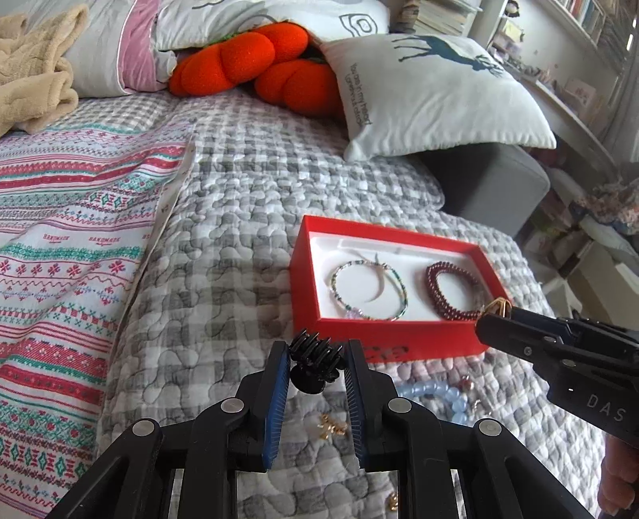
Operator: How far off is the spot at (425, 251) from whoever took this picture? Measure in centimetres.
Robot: 25.4 cm
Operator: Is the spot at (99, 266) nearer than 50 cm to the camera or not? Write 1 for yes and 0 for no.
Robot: 1
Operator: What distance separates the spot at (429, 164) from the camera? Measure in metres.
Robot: 0.553 m
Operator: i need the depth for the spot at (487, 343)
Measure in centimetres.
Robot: 15.0 cm
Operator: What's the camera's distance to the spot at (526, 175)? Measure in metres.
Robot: 0.411 m
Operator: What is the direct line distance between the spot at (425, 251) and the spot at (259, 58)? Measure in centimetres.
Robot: 56.1 cm
